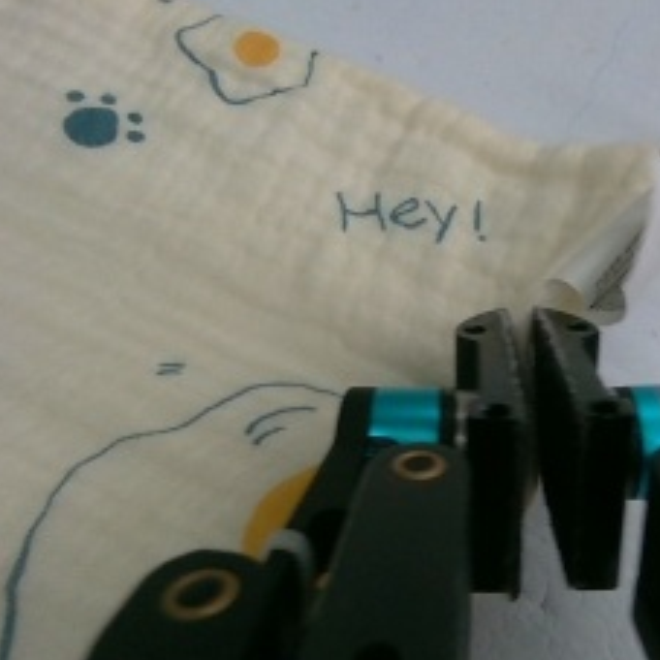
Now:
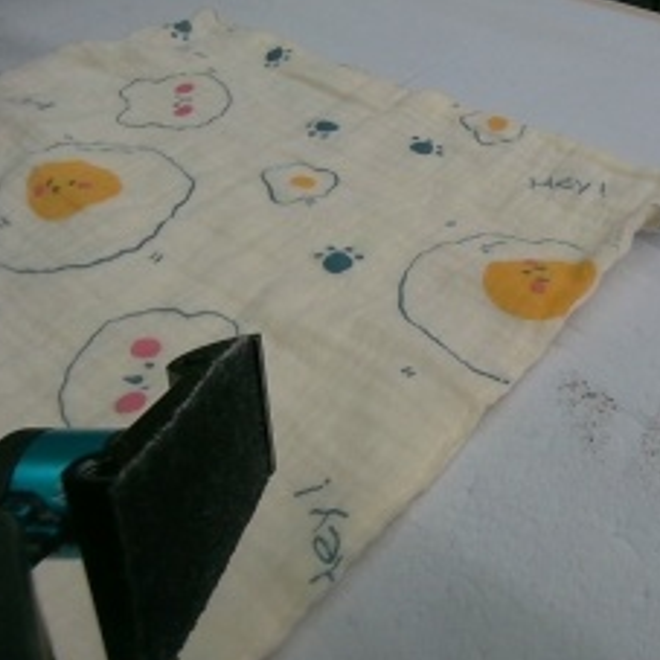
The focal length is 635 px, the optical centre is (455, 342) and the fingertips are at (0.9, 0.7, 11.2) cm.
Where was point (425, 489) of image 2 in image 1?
out of view
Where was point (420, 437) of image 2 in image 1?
out of view
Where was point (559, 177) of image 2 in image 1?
[393, 198]
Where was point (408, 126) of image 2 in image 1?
[56, 62]
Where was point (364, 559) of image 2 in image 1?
out of view
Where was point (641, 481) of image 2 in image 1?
out of view
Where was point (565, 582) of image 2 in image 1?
out of view
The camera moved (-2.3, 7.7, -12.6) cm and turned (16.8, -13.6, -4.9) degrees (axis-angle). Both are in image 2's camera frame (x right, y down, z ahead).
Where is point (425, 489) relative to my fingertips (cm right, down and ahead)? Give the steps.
Same point in image 1: out of view, so can't triangulate
Depth ~ 16.3 cm
Right of the camera = (x - centre x) * depth / focal length = (425 - 455) * 16.3 / 635 = -0.8 cm
Down from the camera = (y - centre y) * depth / focal length = (489 - 342) * 16.3 / 635 = 3.8 cm
From the fingertips = (right, down, depth) - fingertips = (-0.8, 3.8, 16.3) - (0.9, 0.7, 11.2) = (-1.7, 3.1, 5.1) cm
Between the fingers? no
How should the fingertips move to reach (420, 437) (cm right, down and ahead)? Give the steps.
Same point in image 1: out of view, so can't triangulate
Depth ~ 17.3 cm
Right of the camera = (x - centre x) * depth / focal length = (420 - 455) * 17.3 / 635 = -1.0 cm
Down from the camera = (y - centre y) * depth / focal length = (437 - 342) * 17.3 / 635 = 2.6 cm
From the fingertips = (right, down, depth) - fingertips = (-1.0, 2.6, 17.3) - (0.9, 0.7, 11.2) = (-1.9, 1.9, 6.1) cm
Between the fingers? no
